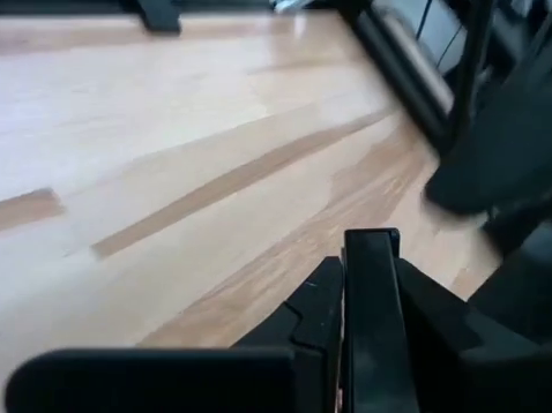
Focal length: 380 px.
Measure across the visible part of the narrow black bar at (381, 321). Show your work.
Actual size ≈ 1.3 cm
Endpoints: (345, 322), (405, 321)
Size in the image = √((405 - 345)² + (322 - 321)²) = 60 px
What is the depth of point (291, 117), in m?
0.320
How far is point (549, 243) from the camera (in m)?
0.127
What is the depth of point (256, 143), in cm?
28.1
